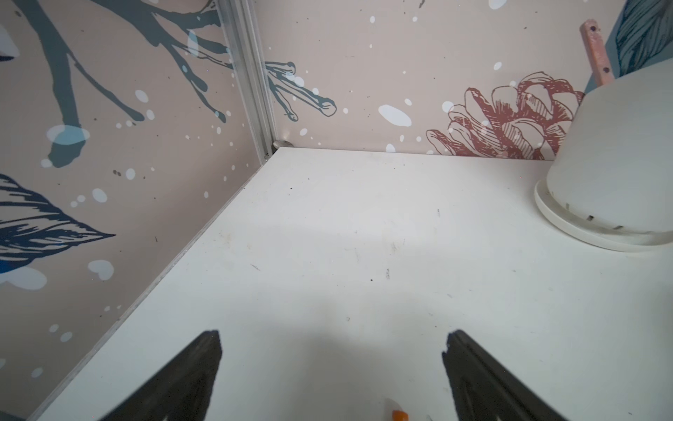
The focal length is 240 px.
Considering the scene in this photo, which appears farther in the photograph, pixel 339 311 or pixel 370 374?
pixel 339 311

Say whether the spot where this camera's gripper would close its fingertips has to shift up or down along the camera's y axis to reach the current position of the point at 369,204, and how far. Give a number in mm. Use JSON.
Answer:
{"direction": "up", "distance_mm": 54}

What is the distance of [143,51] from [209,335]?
344mm

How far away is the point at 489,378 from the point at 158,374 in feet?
0.32

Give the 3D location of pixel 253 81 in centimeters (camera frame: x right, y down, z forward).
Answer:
(-15.1, -22.0, 44.5)

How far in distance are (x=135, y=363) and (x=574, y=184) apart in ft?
1.45

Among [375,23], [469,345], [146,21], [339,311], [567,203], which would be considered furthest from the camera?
[375,23]

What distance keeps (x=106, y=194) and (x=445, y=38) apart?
49.2cm

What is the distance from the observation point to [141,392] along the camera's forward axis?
64mm

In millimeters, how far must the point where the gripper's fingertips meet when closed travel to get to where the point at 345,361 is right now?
111

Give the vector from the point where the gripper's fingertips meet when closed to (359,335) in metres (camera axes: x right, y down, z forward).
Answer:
(0.022, 0.051, 0.103)

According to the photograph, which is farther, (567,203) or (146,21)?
(146,21)

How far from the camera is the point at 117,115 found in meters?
0.26

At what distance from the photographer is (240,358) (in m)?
0.19

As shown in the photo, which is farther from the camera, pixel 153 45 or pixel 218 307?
pixel 153 45

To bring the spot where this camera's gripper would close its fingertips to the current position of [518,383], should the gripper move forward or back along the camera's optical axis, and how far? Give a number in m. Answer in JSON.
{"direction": "back", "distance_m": 0.028}

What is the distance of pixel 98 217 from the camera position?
0.25 meters

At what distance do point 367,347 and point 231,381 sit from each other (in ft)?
0.35

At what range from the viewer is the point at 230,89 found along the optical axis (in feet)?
1.40

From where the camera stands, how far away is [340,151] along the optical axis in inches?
18.18

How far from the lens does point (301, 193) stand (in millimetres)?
362

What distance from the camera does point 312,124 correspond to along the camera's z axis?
1.613 feet

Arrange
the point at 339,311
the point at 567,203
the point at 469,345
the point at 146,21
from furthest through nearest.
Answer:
the point at 146,21, the point at 567,203, the point at 339,311, the point at 469,345

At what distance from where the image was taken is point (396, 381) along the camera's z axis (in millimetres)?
172

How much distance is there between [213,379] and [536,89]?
0.52m

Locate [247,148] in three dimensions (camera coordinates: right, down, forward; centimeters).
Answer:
(-17.7, -11.3, 48.6)

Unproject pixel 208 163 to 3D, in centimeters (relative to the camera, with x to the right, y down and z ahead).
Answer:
(-20.7, -6.7, 39.2)
